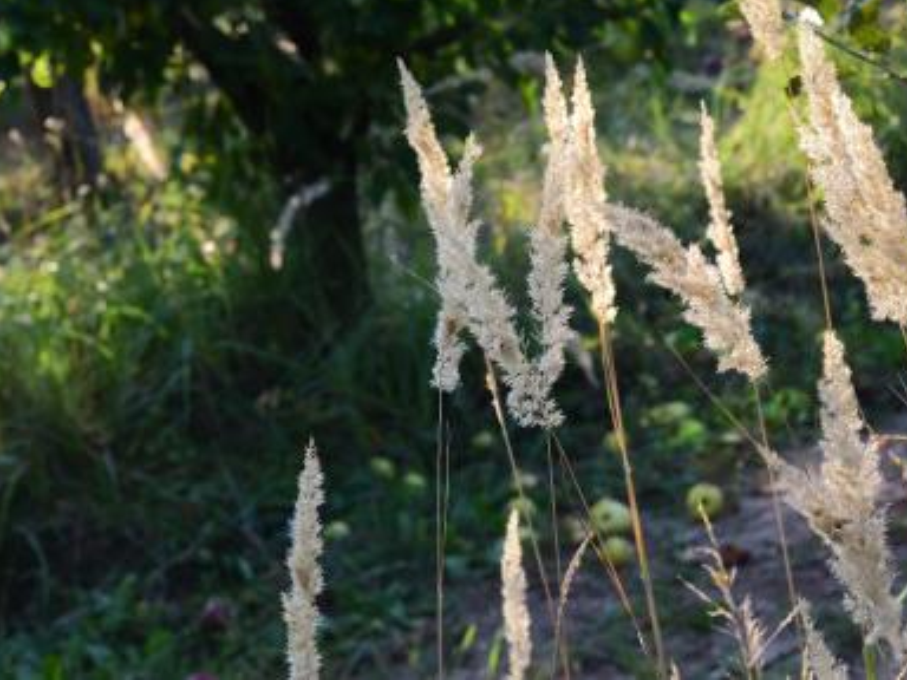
### Tell me the distance from the viewpoint to the feathery grass plume at pixel column 466, row 272. No need to be exact.
around 5 ft

